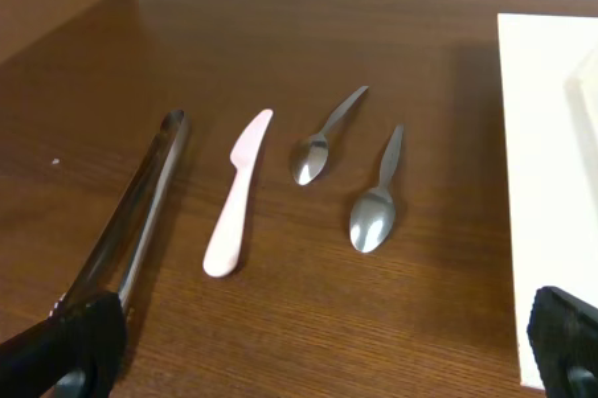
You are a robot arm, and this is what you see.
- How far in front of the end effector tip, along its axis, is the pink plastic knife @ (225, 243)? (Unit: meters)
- 0.154 meters
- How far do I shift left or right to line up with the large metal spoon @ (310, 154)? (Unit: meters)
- left by 0.015 meters
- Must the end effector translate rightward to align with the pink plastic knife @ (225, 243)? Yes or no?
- no
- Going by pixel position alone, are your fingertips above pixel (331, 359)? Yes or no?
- yes
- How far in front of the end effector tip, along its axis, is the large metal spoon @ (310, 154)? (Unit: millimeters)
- 224 millimeters
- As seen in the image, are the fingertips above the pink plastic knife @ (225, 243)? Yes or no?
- no
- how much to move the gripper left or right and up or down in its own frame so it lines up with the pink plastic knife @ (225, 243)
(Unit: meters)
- left by 0.067 meters, down by 0.097 meters
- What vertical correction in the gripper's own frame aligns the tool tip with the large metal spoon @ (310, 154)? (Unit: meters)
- down by 0.066 meters
